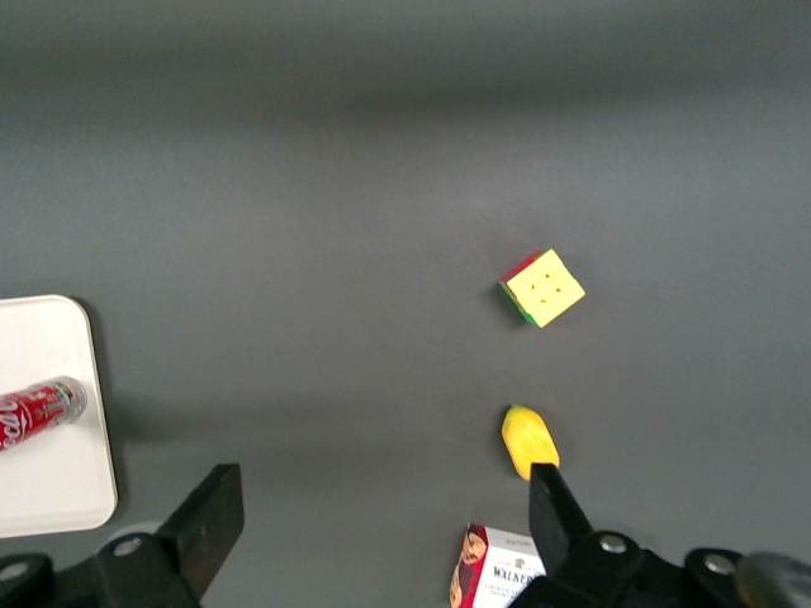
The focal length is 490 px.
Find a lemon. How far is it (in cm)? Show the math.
Pixel: (529, 441)
Edge pixels: (506, 449), (549, 430)
Apparent span = √((549 − 506)² + (449 − 430)²) = 47 px
Real span ≈ 4.8 cm
Depth = focal length × real span ÷ apparent span = 490 × 4.8 ÷ 47 = 50.0 cm
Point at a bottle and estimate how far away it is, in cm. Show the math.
Pixel: (39, 412)
Edge pixels: (28, 388), (46, 429)
Apparent span = √((46 − 28)² + (429 − 388)²) = 45 px
Real span ≈ 4.5 cm
Depth = focal length × real span ÷ apparent span = 490 × 4.5 ÷ 45 = 49.0 cm
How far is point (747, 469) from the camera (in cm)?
55.0
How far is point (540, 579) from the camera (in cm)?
7.7
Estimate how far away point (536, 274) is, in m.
0.479
